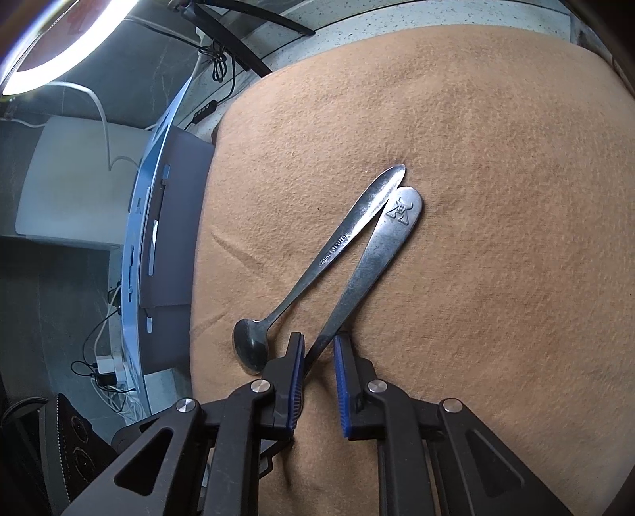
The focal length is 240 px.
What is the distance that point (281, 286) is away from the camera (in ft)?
0.464

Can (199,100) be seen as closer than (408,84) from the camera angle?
No

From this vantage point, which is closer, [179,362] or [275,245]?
[275,245]

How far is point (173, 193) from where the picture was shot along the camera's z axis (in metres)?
0.190

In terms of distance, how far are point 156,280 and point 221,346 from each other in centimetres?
8.9

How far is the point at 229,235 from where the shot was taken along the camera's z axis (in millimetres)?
170

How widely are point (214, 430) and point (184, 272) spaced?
183 millimetres

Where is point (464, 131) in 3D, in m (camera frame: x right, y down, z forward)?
(0.067, -0.067, 0.084)

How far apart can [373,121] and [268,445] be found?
0.194 meters

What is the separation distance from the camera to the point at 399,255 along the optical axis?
10.3 cm

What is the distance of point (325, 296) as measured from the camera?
0.406 ft

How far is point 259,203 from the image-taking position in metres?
0.154

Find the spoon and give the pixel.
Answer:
(310, 278)

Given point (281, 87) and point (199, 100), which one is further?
point (199, 100)

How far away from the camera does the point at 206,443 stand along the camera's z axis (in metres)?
0.063

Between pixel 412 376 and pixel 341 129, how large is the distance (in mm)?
133

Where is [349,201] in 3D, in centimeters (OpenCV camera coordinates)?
(1.5, -3.7, 11.8)

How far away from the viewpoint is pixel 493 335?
0.077m
